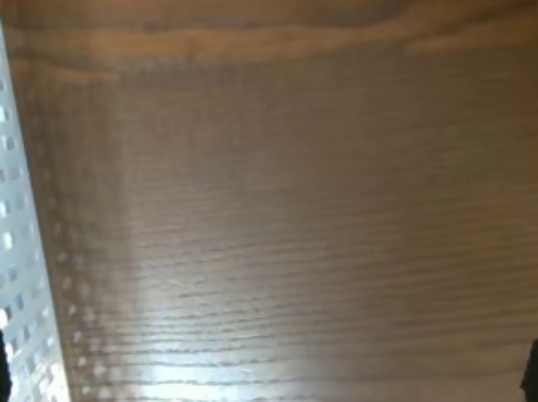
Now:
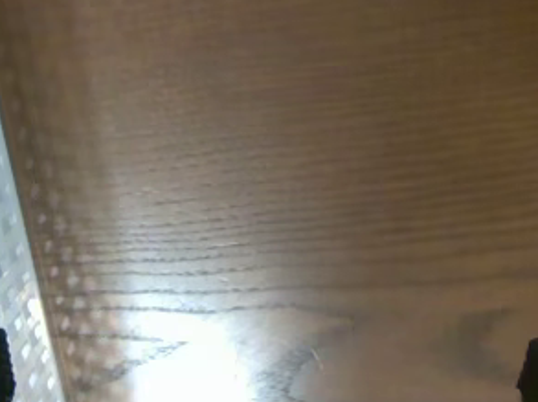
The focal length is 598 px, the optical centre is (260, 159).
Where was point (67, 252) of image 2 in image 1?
[94, 342]
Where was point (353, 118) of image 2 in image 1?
[370, 214]
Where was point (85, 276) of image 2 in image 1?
[111, 366]
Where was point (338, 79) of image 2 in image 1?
[355, 178]
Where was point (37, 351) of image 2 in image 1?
out of view
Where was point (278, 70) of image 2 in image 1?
[298, 170]
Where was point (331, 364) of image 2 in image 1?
out of view
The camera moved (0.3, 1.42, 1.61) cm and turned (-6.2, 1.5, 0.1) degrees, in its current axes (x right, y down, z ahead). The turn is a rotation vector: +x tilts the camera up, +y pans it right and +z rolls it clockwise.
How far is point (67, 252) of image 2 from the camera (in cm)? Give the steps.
Same point in image 1: (94, 342)
Lens distortion: small
Corrected for the turn = (94, 342) rotated by (6.2, -1.5, -0.1) degrees = (82, 275)
Disparity in y = 275 - 252 = 23 px
Pixels from centre = 275 - 159 = 116 px
Depth = (focal length · move down - pixels from centre · move ahead) / disparity = (598 · 1.42 - 116 · 1.61) / 23 = (849.16 - 186.76) / 23 = 662.4 / 23 = 28.8 cm
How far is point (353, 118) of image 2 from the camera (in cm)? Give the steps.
Same point in image 1: (370, 214)
Lens distortion: small
Corrected for the turn = (370, 214) rotated by (6.2, -1.5, -0.1) degrees = (354, 149)
Disparity in y = 149 - 118 = 31 px
Pixels from centre = 149 - 159 = -10 px
Depth = (focal length · move down - pixels from centre · move ahead) / disparity = (598 · 1.42 - (-10) · 1.61) / 31 = (849.16 - (-16.1)) / 31 = 865.26 / 31 = 27.9 cm
